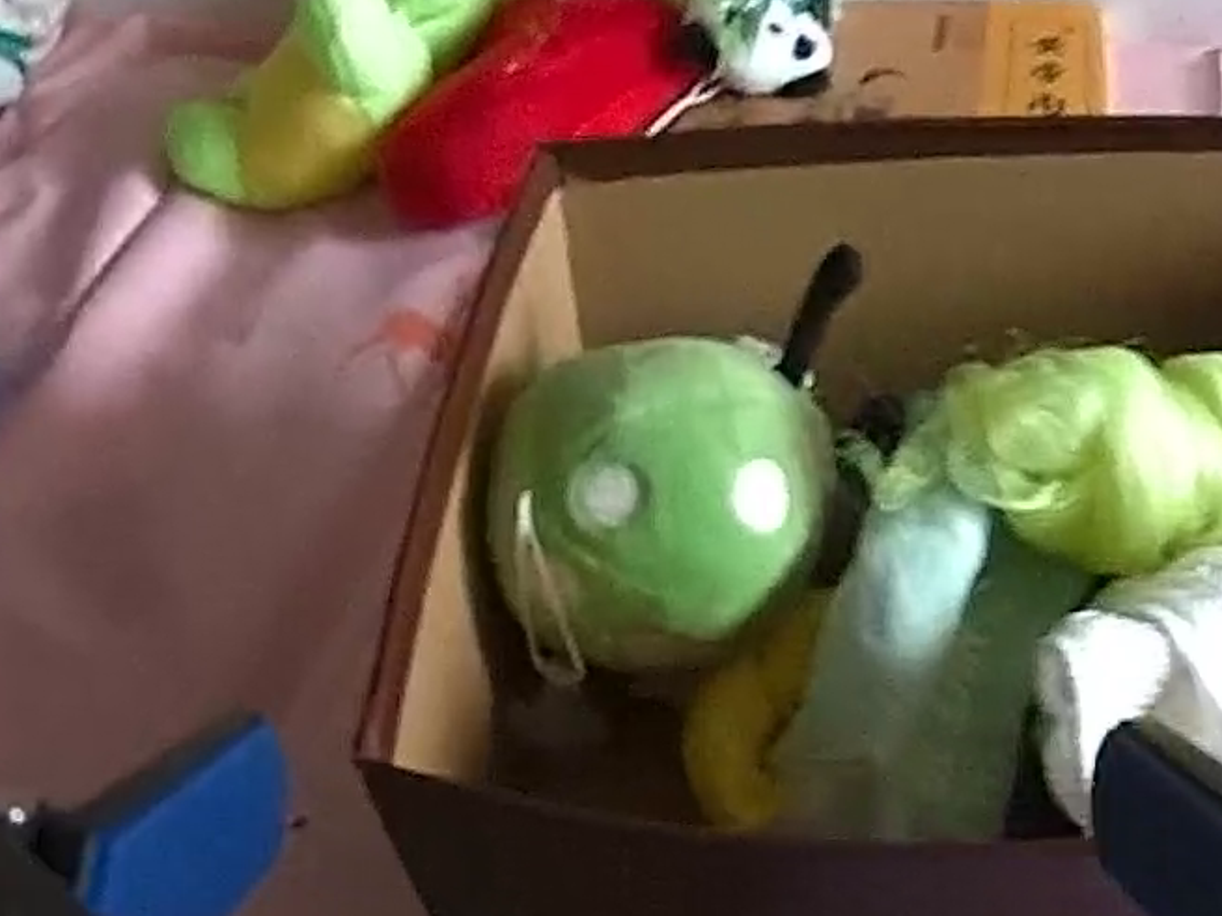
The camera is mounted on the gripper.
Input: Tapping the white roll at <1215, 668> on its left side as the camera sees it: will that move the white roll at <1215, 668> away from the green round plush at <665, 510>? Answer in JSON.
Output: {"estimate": "yes"}
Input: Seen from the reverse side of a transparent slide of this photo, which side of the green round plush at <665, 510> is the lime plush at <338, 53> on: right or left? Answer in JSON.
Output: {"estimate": "right"}
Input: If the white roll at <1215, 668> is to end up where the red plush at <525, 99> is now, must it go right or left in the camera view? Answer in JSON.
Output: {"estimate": "left"}
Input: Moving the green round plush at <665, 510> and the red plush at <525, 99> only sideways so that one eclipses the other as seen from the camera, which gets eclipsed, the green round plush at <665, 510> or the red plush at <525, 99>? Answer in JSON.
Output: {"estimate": "the red plush"}
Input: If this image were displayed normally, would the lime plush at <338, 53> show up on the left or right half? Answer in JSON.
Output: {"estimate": "left"}
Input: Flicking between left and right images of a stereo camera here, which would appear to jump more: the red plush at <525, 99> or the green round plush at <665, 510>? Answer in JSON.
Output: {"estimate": "the green round plush"}
